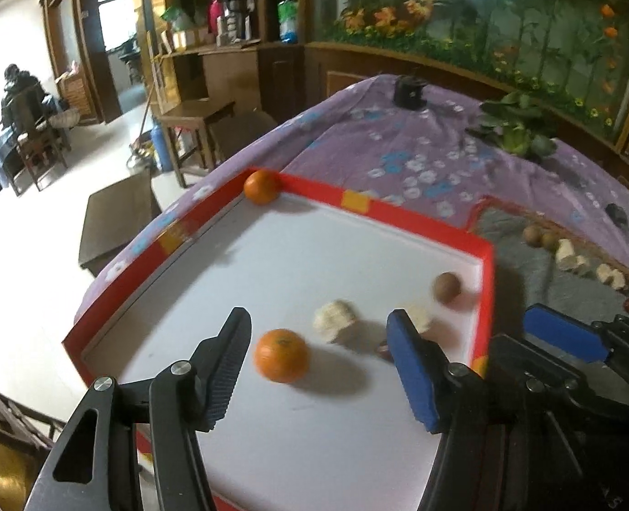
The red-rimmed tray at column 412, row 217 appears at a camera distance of 24.1 centimetres.
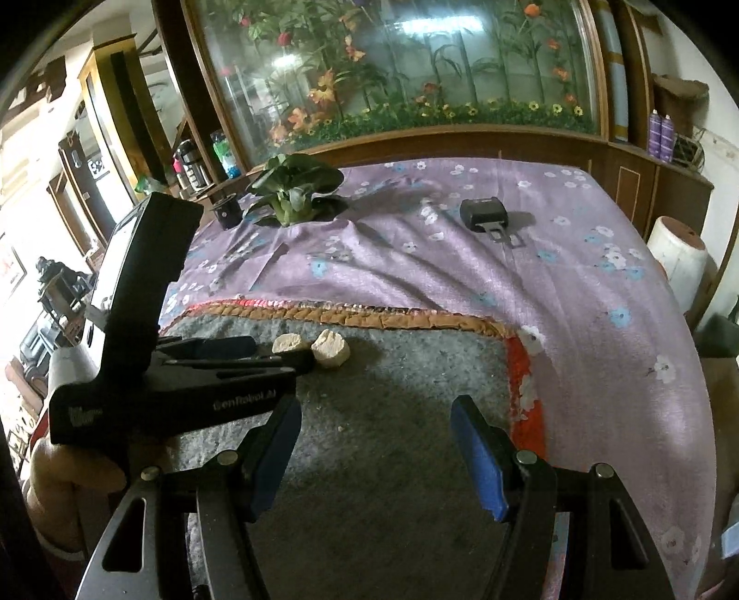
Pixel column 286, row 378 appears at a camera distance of 13.2 centimetres.
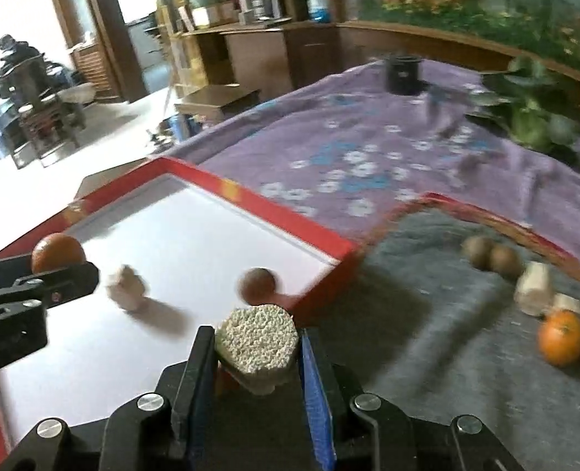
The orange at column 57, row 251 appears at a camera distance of 15.2 centimetres.
